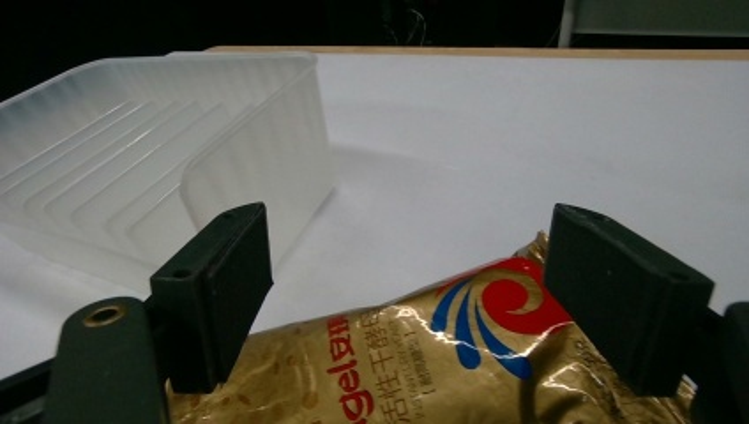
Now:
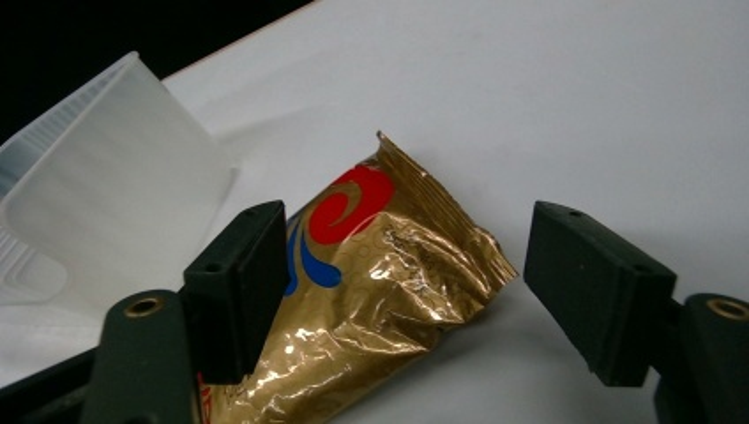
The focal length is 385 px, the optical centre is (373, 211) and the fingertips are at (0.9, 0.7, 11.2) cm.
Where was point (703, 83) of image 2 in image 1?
out of view
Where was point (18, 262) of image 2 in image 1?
[144, 214]
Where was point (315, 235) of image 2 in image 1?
[494, 316]
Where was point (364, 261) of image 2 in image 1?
[551, 363]
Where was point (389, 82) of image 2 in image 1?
[511, 173]
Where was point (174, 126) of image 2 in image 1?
[314, 130]
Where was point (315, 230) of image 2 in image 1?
[492, 311]
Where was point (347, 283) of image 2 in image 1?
[536, 379]
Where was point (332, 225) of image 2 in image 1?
[514, 313]
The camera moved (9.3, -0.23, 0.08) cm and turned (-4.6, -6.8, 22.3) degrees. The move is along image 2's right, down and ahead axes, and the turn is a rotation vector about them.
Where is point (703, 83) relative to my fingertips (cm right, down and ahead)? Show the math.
Same point in image 1: out of view, so can't triangulate
Depth by eye ~ 13.3 cm
Right of the camera = (x - centre x) * depth / focal length = (703 - 373) * 13.3 / 385 = 11.4 cm
Down from the camera = (y - centre y) * depth / focal length = (83 - 211) * 13.3 / 385 = -4.4 cm
From the fingertips = (right, down, depth) - fingertips = (11.4, -4.4, 13.3) - (0.9, 0.7, 11.2) = (10.5, -5.1, 2.1) cm
If I closed now, would that point be between the fingertips? no
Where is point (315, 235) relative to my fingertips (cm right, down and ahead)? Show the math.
Same point in image 1: (494, 316)
Lens distortion: small
With the camera's turn undone = (494, 316) rotated by (4.6, 6.8, -22.3) degrees = (570, 224)
Disparity in x = 570 - 315 = 255 px
Pixels from centre = 570 - 373 = 197 px
Depth = (focal length * move right - pixels from centre * move ahead) / disparity = (385 * 9.3 - 197 * 0.08) / 255 = (3580.5 - 15.76) / 255 = 3564.74 / 255 = 14.0 cm
Right of the camera = (x - centre x) * depth / focal length = (315 - 373) * 14.0 / 385 = -2.1 cm
Down from the camera = (y - centre y) * depth / focal length = (235 - 211) * 14.0 / 385 = 0.9 cm
From the fingertips = (right, down, depth) - fingertips = (-2.1, 0.9, 14.0) - (0.9, 0.7, 11.2) = (-3.0, 0.2, 2.8) cm
If I closed now, would that point be between the fingertips? no
